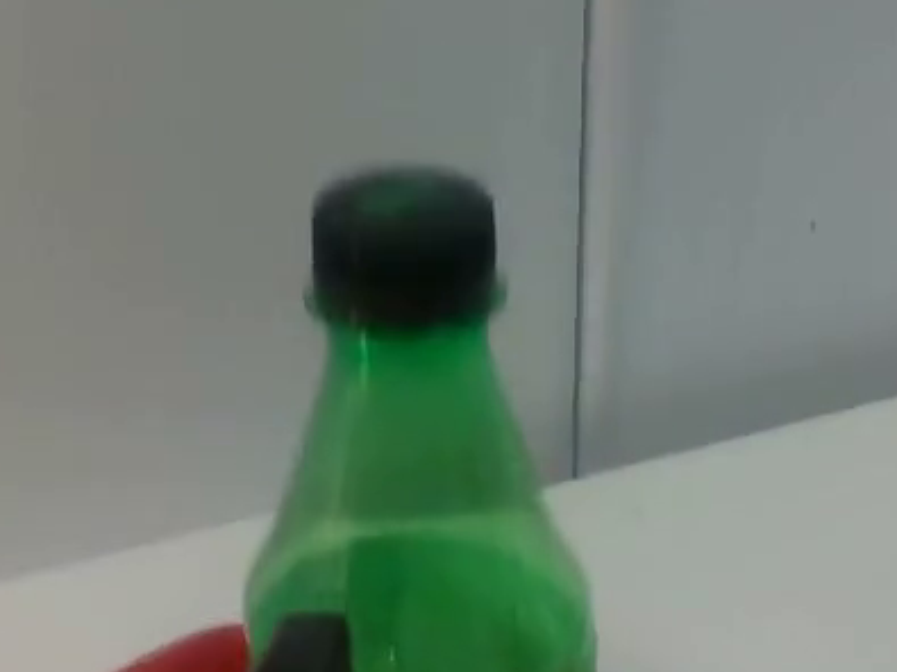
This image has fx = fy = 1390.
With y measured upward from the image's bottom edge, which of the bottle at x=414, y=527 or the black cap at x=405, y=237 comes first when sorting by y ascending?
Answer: The bottle.
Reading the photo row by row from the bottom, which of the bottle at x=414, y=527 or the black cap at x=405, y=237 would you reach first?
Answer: The bottle.
